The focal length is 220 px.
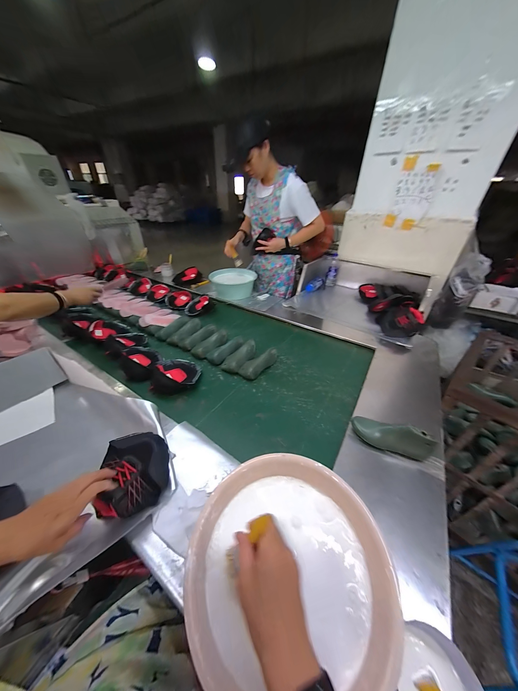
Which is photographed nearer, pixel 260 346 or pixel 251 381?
pixel 251 381

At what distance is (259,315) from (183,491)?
1.007 metres

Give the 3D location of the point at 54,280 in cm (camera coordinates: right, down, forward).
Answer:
(-146.7, -46.5, 157.7)

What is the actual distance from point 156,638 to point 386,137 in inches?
83.45

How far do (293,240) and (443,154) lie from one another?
88.5cm

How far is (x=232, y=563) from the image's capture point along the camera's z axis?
1.138ft

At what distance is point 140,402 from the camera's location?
0.614 m

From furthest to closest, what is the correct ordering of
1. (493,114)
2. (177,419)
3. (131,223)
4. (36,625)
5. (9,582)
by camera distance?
(131,223), (493,114), (177,419), (9,582), (36,625)

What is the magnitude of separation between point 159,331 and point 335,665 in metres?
1.113

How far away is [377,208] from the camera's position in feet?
4.604

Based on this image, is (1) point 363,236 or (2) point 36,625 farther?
(1) point 363,236

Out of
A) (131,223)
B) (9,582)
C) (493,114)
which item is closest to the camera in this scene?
(9,582)

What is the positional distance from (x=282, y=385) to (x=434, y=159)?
1494mm

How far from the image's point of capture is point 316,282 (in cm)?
156.9

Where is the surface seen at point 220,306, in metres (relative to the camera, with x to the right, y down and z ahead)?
(-0.251, -0.251, 1.430)

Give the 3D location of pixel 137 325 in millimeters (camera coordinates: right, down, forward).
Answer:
(-646, -108, 1166)

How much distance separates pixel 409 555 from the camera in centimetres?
43.7

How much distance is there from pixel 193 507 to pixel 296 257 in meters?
1.423

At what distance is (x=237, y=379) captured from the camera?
34.76 inches

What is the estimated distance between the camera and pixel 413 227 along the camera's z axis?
53.51 inches

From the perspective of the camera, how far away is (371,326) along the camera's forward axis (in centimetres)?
121.3

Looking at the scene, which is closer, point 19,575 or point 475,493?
point 19,575

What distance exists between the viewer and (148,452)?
511 mm
